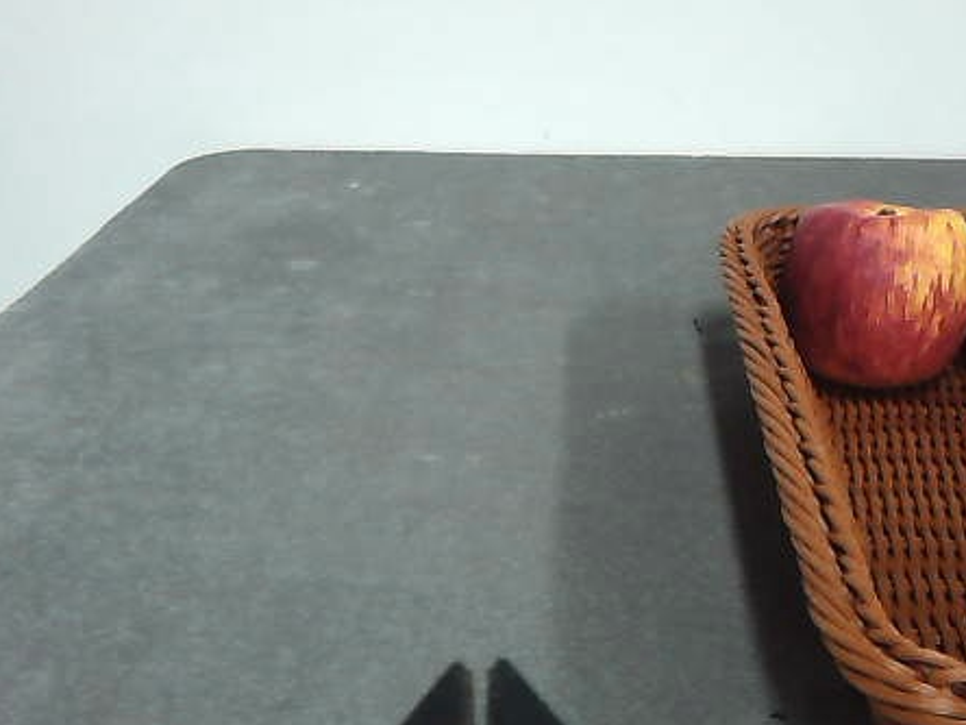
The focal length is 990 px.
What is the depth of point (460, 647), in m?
0.289
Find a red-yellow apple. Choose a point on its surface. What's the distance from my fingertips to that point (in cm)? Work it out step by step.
Where the fingertips would meet: pixel (490, 691), depth ~ 12.3 cm
Red-yellow apple: pixel (880, 273), depth ~ 35.7 cm
Forward = object depth - fingertip depth = 35.7 - 12.3 = 23.4 cm
Right of the fingertips ~ 14.2 cm
Down from the fingertips ~ -9.5 cm
Straight-line distance = sqrt(forward**2 + right**2 + down**2) = sqrt(23.4**2 + 14.2**2 + (-9.5)**2) = 29.0 cm
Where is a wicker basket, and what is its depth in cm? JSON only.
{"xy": [912, 490], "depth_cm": 33.7}
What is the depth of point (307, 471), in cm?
36.6
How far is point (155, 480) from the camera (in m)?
0.361
